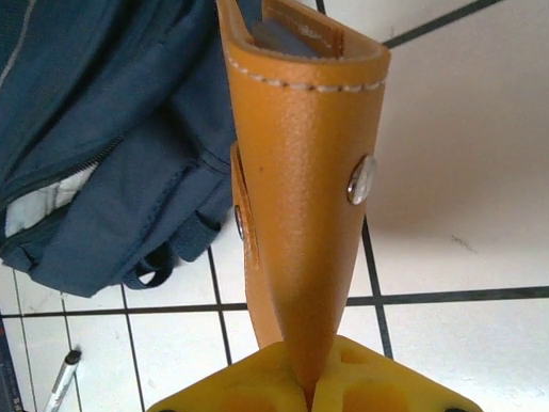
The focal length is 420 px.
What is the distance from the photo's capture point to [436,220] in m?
0.156

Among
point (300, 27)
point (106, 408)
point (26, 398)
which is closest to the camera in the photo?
point (300, 27)

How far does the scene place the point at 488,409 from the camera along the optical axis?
14.8 centimetres

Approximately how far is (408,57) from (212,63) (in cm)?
8.5

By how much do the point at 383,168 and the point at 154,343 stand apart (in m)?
0.200

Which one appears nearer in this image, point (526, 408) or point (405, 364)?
point (526, 408)

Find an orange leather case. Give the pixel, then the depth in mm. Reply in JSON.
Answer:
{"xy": [304, 184], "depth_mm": 52}

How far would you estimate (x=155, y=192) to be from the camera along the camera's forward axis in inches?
7.58

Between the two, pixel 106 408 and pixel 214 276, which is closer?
pixel 214 276

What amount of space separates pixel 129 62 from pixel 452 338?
17.0cm

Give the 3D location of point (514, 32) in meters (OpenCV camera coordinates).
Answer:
(0.079, -0.057, 0.134)

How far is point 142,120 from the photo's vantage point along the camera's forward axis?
19.1cm

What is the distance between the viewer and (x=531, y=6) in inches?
5.15

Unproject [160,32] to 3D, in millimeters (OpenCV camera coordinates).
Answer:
(-47, -72, 176)

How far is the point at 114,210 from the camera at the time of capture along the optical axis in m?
0.202

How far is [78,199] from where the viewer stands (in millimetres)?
207

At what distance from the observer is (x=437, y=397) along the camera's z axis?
0.064 m

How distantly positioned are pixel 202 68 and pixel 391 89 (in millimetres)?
85
